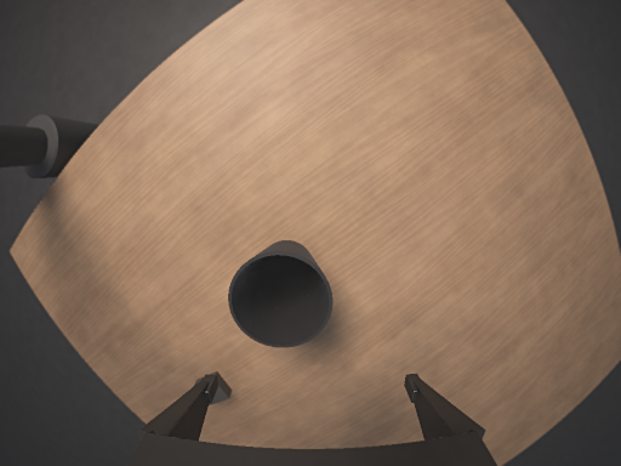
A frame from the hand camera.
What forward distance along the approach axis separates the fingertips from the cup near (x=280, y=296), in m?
0.195 m
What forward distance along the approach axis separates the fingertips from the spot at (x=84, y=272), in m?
0.211 m
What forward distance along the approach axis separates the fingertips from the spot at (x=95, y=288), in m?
0.212 m
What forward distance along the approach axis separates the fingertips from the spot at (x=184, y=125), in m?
0.213 m
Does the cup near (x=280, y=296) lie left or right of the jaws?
left
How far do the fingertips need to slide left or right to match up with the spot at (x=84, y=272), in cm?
31.7 cm to the left
